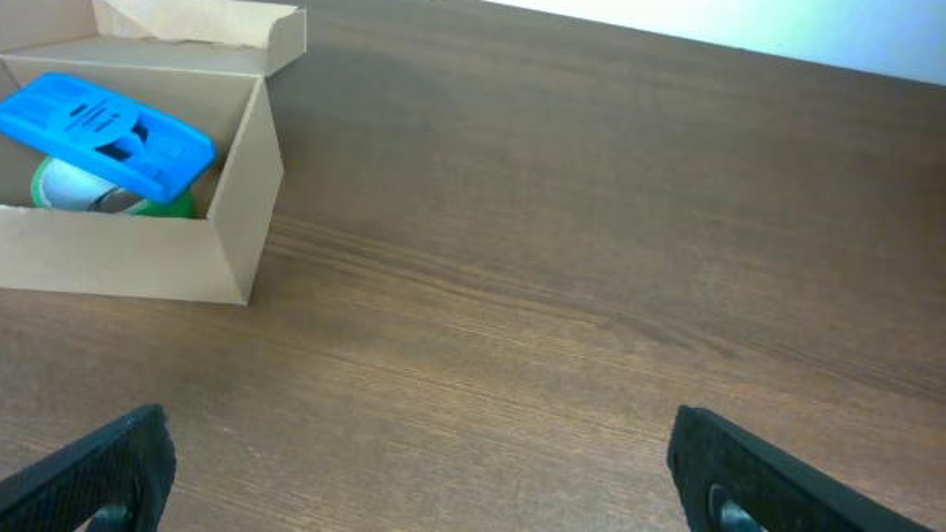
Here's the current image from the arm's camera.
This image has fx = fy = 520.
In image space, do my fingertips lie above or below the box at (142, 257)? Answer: The fingertips appear below the box at (142, 257) in the photo.
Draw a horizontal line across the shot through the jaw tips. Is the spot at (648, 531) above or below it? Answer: In the shot, the spot at (648, 531) is below the jaw tips.
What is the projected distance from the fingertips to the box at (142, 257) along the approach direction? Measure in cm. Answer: The box at (142, 257): 22.0 centimetres.
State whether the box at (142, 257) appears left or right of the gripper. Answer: The box at (142, 257)? left.
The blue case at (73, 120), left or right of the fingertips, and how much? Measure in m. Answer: Looks like 0.229 metres to the left.
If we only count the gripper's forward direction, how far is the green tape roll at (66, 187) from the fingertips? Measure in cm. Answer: 26.5 centimetres along the approach axis.
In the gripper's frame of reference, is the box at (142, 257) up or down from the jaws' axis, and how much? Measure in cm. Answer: It's 7.4 centimetres down.
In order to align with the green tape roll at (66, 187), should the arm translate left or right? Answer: I'd say left.
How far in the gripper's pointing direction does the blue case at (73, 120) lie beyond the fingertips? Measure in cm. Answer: 26.3 centimetres in the pointing direction.
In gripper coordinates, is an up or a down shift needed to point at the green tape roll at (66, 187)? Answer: It's down in the gripper's frame.
